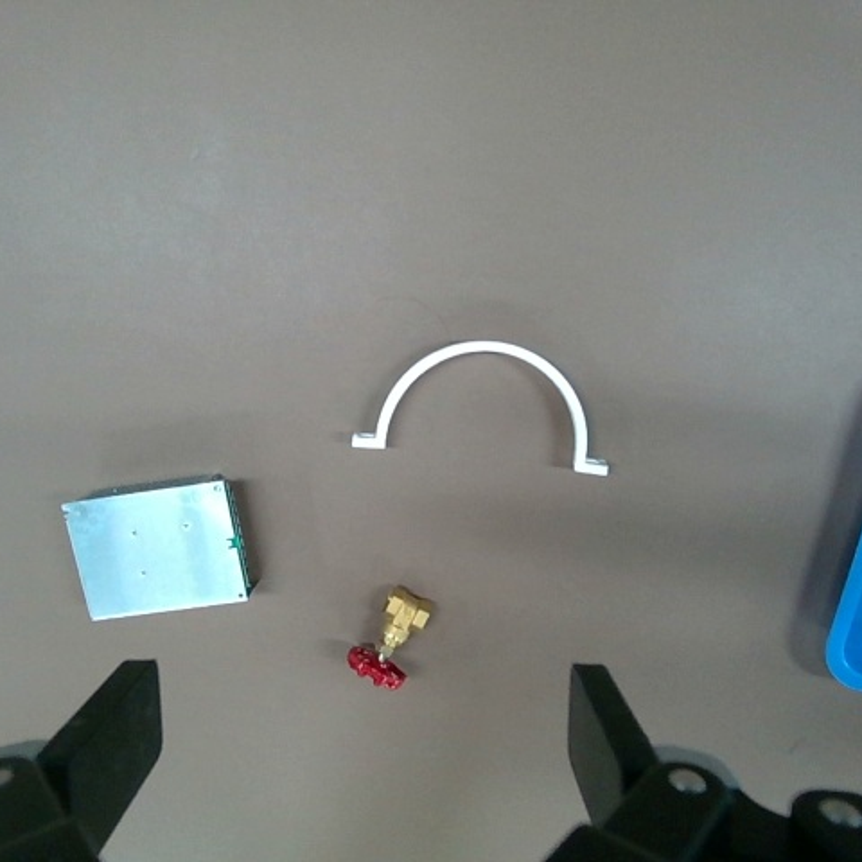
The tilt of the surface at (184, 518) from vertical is 90°.
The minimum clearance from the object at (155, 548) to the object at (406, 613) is 0.108 m.
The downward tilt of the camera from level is 80°.
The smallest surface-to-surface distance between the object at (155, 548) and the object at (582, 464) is 0.100 m.
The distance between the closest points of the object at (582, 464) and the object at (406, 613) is 0.117 m.
